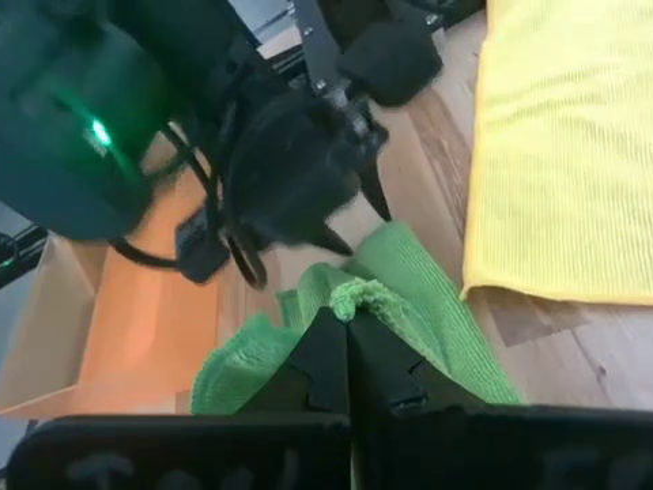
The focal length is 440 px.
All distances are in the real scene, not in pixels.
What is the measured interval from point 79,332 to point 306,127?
36.4cm

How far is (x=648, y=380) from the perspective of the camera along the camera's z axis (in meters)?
0.205

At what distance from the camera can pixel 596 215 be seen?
9.92 inches

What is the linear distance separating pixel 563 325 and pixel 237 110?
194 mm

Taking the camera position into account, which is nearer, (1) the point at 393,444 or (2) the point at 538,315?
(1) the point at 393,444

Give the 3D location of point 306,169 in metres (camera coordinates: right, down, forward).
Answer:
(-0.009, -0.031, 0.181)

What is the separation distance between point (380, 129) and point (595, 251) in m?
0.130

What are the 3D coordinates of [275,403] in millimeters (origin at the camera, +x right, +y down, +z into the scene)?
(-7, 22, 60)

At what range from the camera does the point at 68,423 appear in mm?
33

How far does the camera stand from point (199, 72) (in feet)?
0.627

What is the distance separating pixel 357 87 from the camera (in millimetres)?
234

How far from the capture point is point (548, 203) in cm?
26.8

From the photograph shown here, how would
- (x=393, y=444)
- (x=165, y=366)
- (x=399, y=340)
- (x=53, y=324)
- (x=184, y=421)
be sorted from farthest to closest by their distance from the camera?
(x=53, y=324)
(x=165, y=366)
(x=399, y=340)
(x=393, y=444)
(x=184, y=421)

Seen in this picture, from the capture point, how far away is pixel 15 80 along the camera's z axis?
131mm

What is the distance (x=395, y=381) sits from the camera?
6.8 cm

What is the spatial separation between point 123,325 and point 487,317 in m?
0.328

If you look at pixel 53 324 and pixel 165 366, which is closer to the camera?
pixel 165 366
